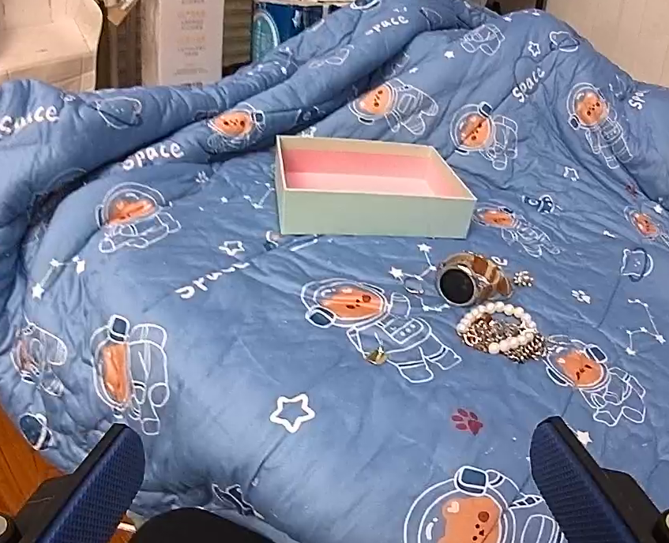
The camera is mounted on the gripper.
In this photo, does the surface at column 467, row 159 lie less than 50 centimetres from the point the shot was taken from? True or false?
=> False.
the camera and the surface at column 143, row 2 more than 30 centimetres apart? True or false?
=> True.
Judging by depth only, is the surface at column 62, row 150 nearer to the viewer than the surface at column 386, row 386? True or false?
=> False.
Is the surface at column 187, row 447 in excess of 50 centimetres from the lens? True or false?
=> False.
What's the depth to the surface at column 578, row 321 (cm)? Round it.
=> ~42 centimetres.
